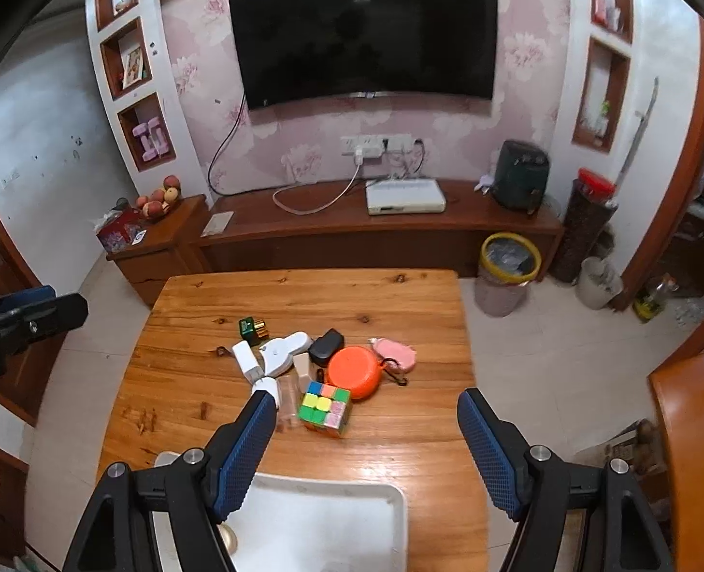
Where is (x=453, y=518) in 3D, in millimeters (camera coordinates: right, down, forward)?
(122, 279, 265)

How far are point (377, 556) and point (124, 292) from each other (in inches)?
82.64

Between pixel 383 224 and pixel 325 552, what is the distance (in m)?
1.059

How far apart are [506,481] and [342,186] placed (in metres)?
1.415

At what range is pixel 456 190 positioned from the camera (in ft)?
4.224

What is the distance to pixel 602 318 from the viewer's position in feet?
3.698

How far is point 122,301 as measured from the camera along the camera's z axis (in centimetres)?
153.7

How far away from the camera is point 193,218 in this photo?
1.220 metres

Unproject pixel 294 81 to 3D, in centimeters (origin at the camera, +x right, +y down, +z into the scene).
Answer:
(-24.7, -84.9, 100.4)

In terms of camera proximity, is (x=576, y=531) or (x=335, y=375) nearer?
(x=335, y=375)

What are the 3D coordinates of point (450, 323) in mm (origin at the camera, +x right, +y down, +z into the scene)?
(160, 60, 466)

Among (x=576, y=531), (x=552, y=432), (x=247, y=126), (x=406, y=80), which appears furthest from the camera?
(x=247, y=126)

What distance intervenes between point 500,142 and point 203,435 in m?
1.540

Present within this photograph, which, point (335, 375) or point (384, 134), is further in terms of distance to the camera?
point (384, 134)

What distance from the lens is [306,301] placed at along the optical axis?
1.723 ft

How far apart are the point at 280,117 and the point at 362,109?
36.5 centimetres

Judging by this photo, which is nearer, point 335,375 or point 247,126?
point 335,375

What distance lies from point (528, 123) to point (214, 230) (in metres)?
1.547

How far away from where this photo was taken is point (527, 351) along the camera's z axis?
107.3cm

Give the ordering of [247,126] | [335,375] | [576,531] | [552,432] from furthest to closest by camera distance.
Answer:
[247,126], [552,432], [576,531], [335,375]

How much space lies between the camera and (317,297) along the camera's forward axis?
52.9 cm

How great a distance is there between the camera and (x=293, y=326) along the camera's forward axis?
0.488m

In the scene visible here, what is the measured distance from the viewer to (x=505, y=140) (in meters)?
1.089
